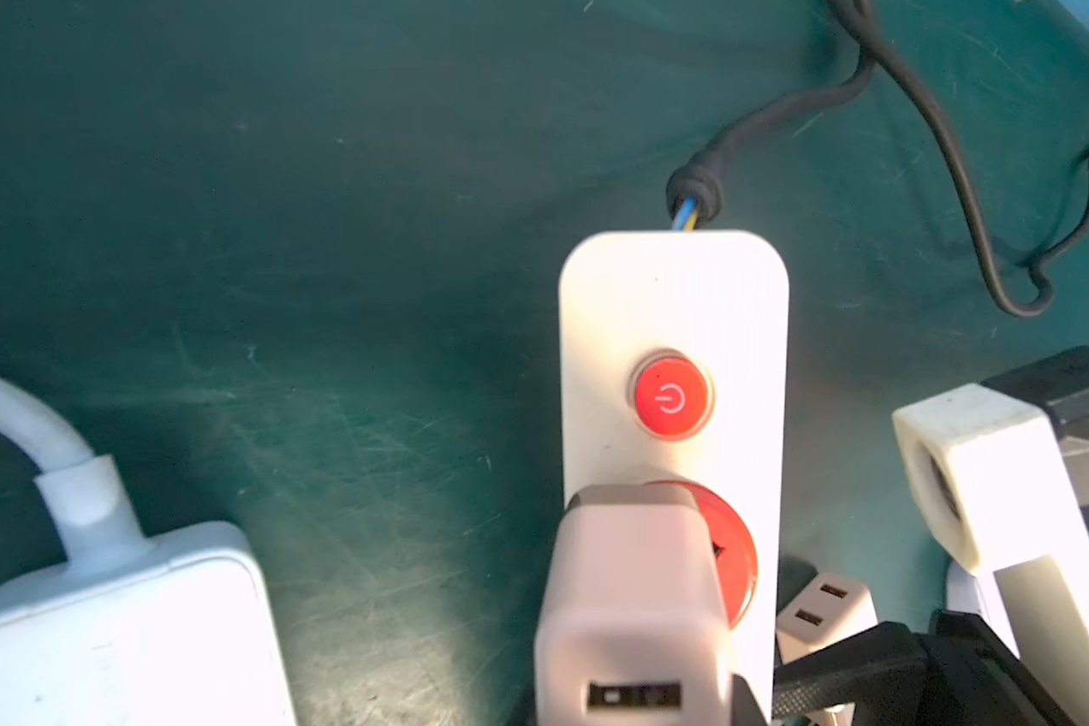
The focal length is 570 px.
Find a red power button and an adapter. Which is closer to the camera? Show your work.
Red power button: at (669, 397), depth ≈ 10.4 cm
Adapter: at (634, 641), depth ≈ 6.7 cm
Compare the depths: 6.7 < 10.4
Answer: adapter
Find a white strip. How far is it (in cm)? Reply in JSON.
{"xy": [112, 693], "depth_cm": 9.8}
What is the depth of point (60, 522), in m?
0.102
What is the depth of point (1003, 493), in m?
0.113
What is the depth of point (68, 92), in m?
0.109
